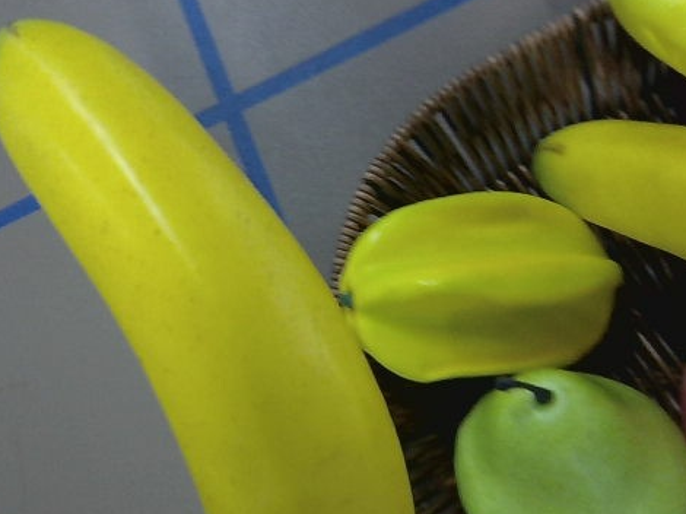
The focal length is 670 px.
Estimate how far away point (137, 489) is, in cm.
35.8
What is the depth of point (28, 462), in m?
0.379
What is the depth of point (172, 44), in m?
0.392
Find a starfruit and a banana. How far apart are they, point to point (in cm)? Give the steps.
Starfruit: pixel (489, 281), depth ≈ 22.9 cm
Banana: pixel (229, 317), depth ≈ 11.4 cm
Offset across the image ≈ 8.5 cm
Depth offset = 22.9 - 11.4 = 11.5 cm
Straight-line distance = sqrt(offset across the image^2 + depth offset^2) = sqrt(8.5^2 + 11.5^2) = 14.3 cm
